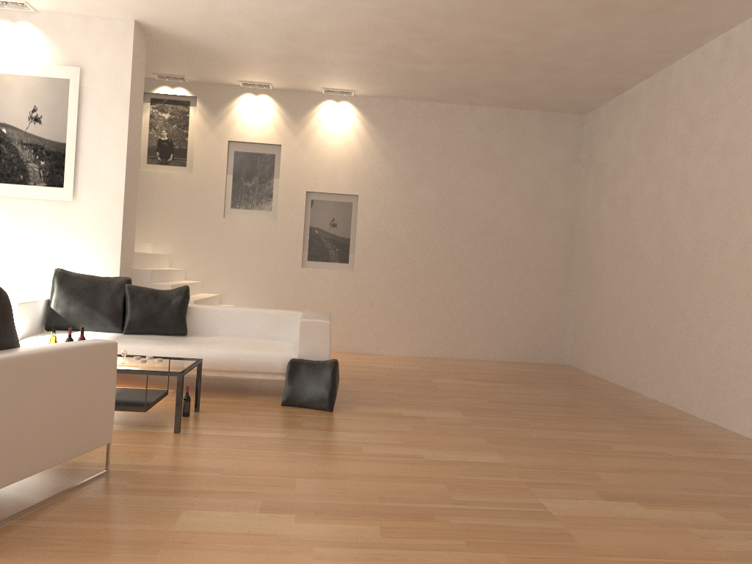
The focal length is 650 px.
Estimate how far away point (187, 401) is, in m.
5.027
